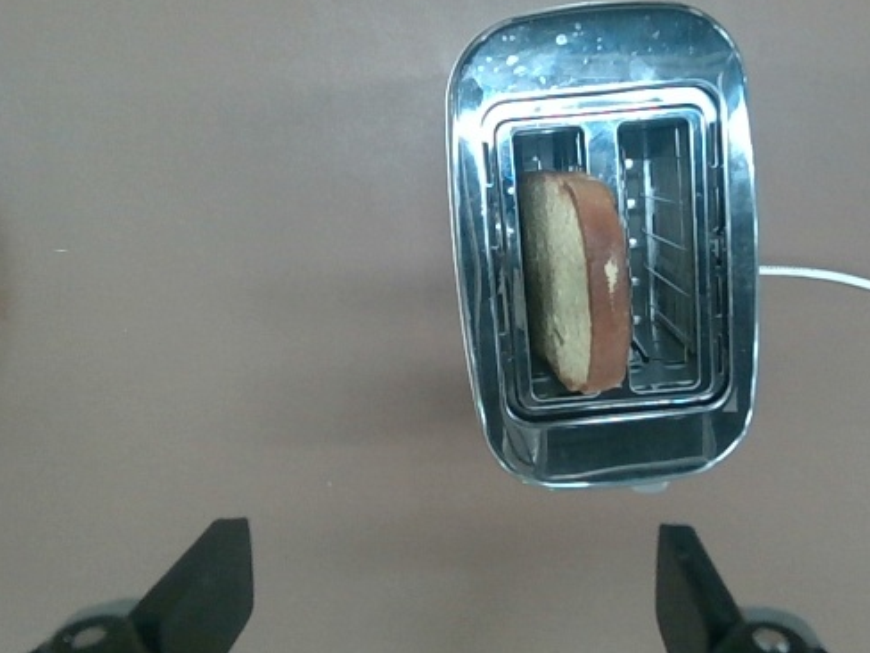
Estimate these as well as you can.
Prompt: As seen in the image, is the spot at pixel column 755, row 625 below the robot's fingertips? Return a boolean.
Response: True

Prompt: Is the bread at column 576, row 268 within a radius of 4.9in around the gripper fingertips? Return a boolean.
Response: False

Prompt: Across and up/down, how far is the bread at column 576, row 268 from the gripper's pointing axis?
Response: 1.7in right, then 2.0in up

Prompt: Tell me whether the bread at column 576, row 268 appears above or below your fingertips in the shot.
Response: Above

